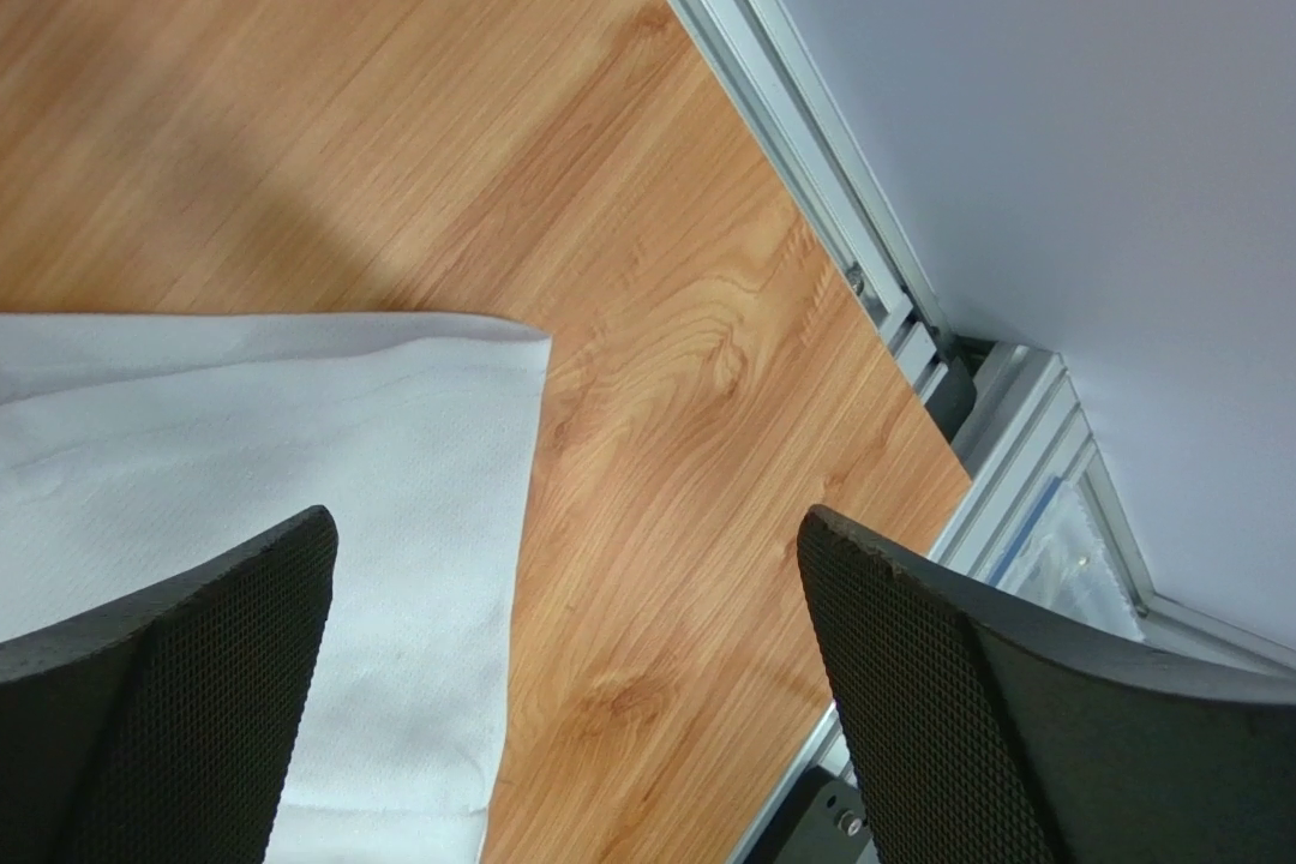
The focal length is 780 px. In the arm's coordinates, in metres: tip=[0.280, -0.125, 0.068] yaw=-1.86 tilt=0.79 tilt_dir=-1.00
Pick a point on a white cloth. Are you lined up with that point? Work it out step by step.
White cloth: at (59, 451)
Spot straight below the gripper: (447, 439)
Error right in the image: about -0.082 m
Error up in the image: about 0.013 m
Image right, in the arm's axes = (cos(yaw), sin(yaw)) = (cos(-1.86), sin(-1.86)) = (-0.285, -0.958)
Image up, in the arm's axes = (-sin(yaw), cos(yaw)) = (0.958, -0.285)
Move = error right * image right + error up * image up = -0.082 * (-0.285, -0.958) + 0.013 * (0.958, -0.285) = (0.036, 0.075) m
Target = tip + move = (0.280, -0.125) + (0.036, 0.075) = (0.316, -0.050) m
Length of the move = sqrt(0.036^2 + 0.075^2) = 0.083 m
Lined up (within 0.02 m)? 0.083 >= 0.02, so no
